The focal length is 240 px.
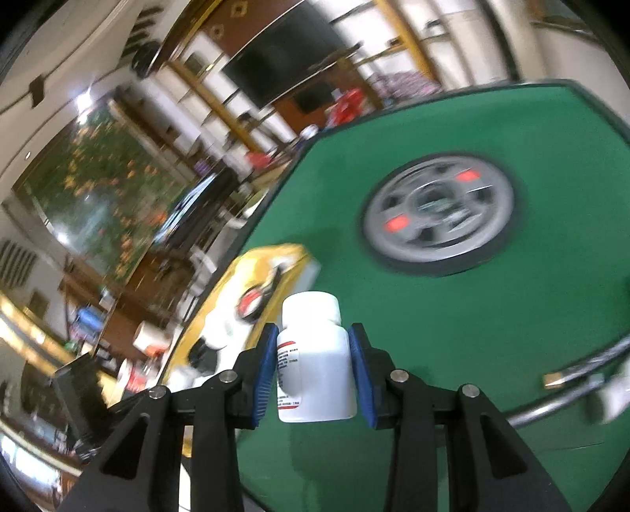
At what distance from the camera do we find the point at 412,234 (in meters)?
0.261

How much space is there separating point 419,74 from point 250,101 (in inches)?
69.62

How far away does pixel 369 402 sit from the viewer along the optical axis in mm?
68

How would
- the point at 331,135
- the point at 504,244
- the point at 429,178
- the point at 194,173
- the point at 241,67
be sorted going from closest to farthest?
the point at 504,244, the point at 429,178, the point at 331,135, the point at 241,67, the point at 194,173

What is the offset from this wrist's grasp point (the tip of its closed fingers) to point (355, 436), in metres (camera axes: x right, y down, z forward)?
(0.034, 0.107, 0.035)

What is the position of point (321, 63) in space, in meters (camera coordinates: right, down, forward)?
(0.048, -1.200, 1.065)

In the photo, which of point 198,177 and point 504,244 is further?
point 198,177

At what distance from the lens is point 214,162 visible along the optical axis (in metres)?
3.245

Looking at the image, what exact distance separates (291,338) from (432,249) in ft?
0.645

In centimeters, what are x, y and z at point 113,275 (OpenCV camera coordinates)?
(-250.3, 12.7, 227.3)

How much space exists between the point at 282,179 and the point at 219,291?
37.6 cm

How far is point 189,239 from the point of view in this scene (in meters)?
1.624

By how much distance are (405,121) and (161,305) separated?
2185 mm

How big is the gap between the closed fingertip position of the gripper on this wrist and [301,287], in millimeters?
176

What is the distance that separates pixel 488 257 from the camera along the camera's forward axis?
0.186 metres

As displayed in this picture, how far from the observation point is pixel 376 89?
1232 millimetres

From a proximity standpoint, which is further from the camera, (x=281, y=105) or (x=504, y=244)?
(x=281, y=105)

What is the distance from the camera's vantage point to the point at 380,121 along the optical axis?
1.748 ft

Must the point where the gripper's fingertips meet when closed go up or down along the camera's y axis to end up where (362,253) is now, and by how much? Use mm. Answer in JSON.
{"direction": "up", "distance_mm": 51}

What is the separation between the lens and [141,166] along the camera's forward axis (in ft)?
8.360

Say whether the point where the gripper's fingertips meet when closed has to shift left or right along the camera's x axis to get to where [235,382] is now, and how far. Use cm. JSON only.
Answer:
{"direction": "left", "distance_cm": 2.7}

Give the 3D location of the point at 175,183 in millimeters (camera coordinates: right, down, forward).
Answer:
(-2004, -1191, 2959)

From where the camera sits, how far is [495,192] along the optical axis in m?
0.216

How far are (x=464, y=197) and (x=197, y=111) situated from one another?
3465mm

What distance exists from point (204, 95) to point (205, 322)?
10.097 feet

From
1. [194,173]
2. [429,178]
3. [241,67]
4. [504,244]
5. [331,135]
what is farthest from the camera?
[194,173]

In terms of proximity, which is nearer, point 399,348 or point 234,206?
point 399,348
